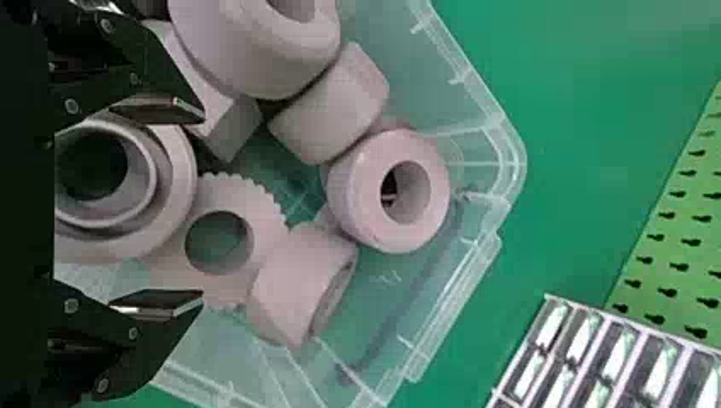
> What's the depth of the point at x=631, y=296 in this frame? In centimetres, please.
Around 60.9 centimeters.
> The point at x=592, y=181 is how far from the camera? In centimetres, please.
Around 58.2 centimeters.
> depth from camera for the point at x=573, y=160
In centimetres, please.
Around 55.7 centimeters.
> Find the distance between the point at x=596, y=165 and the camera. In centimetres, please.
Around 58.3 centimeters.
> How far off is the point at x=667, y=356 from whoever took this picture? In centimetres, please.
Around 40.1 centimeters.
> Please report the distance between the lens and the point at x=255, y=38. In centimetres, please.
Around 19.4 centimeters.
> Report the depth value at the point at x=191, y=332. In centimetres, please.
Around 24.4 centimeters.
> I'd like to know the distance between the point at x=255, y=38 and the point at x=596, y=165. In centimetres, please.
Around 58.1 centimeters.
